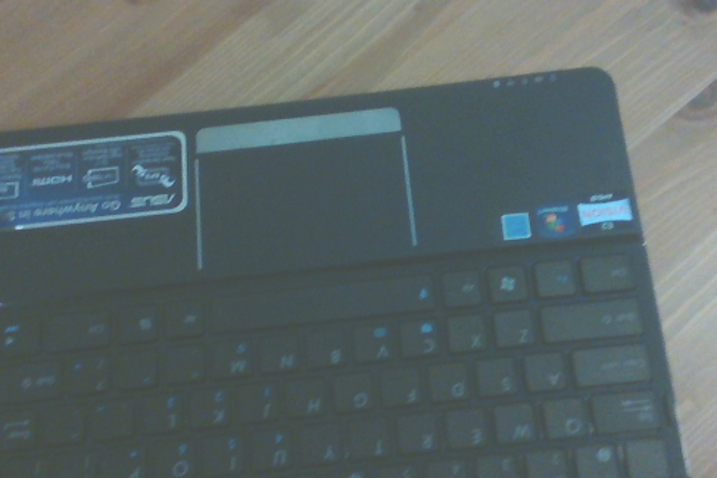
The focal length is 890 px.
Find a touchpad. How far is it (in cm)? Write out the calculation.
Location: (309, 190)
Edge pixels: (198, 204), (409, 180)
Apparent size = sqrt((409 - 198)^2 + (204 - 180)^2) = 212 px
True size: about 8.4 cm
Depth = focal length * true size / apparent size = 890 * 8.4 / 212 = 35.3 cm
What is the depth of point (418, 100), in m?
0.363
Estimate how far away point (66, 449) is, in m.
0.327
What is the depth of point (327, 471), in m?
0.321
